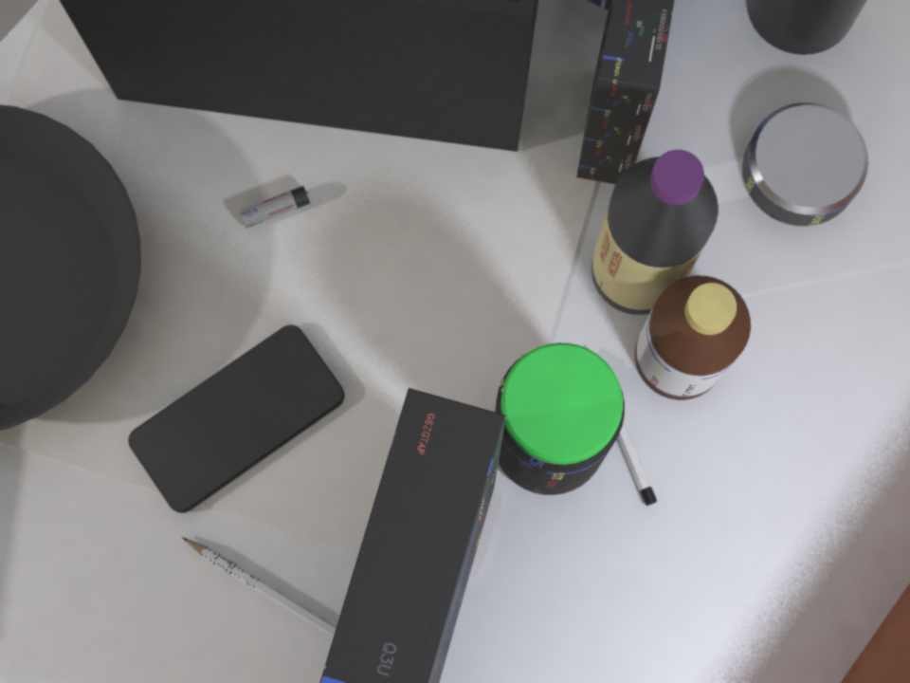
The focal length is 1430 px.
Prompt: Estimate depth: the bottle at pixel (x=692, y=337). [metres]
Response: 0.904

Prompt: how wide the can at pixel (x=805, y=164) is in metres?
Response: 0.084

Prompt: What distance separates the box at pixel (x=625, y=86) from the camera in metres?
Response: 0.882

